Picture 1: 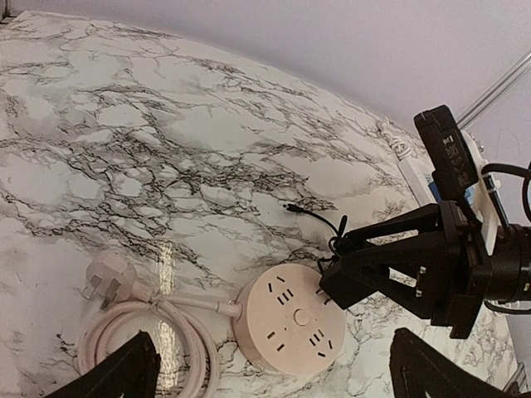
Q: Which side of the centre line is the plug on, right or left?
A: left
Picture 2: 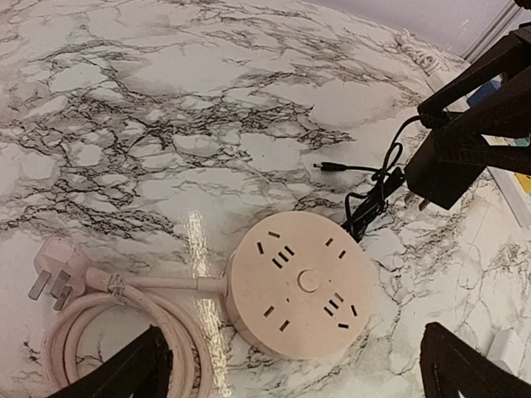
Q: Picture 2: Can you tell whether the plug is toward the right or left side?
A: left
